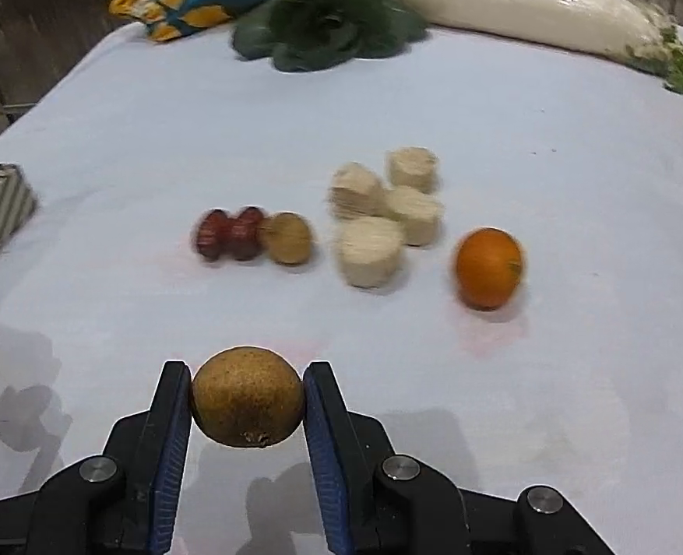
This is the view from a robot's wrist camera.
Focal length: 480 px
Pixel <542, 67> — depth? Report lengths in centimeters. roughly 36.5 centimeters
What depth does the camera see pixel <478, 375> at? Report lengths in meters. roughly 0.186 meters
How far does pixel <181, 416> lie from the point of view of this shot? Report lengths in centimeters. roughly 10.1 centimeters
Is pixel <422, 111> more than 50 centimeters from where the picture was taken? no
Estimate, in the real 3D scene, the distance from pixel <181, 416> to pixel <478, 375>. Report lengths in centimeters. roughly 12.5 centimeters
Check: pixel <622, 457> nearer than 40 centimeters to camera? yes
